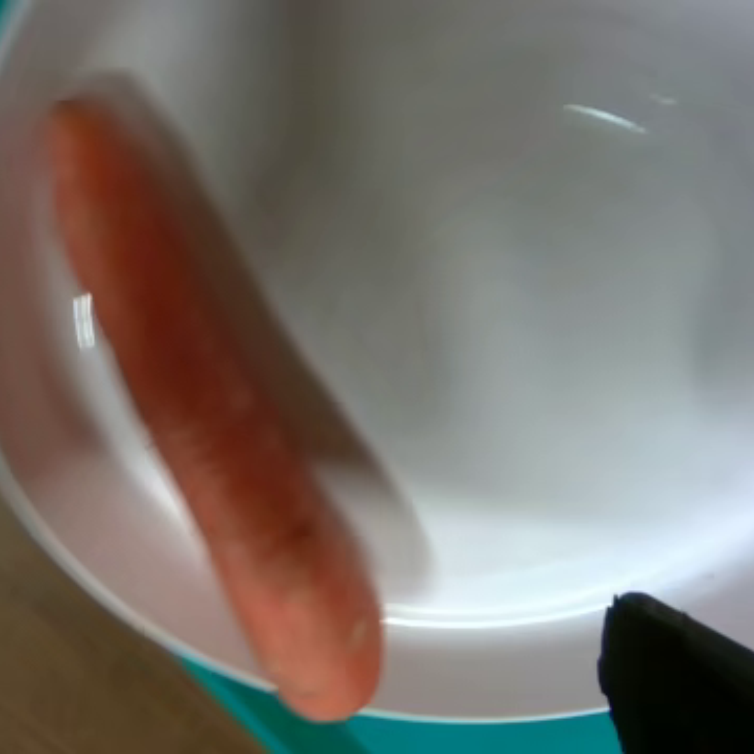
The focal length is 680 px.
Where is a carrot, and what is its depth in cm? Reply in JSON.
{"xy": [206, 449], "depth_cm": 12.2}
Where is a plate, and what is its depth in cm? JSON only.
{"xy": [614, 315], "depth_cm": 12.6}
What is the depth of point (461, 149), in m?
0.113
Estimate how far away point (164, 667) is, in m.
0.199
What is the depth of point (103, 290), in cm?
11.3
